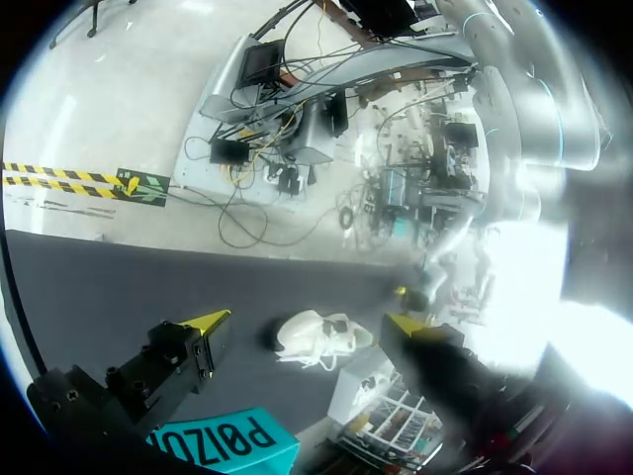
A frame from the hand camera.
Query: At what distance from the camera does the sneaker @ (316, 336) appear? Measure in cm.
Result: 40.1 cm
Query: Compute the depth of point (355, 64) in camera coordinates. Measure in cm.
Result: 55.6 cm
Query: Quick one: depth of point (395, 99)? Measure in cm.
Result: 242.5 cm
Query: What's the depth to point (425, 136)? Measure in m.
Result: 2.410 m
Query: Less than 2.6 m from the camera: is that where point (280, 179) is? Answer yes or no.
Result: Yes
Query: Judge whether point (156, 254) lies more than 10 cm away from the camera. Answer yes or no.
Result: Yes
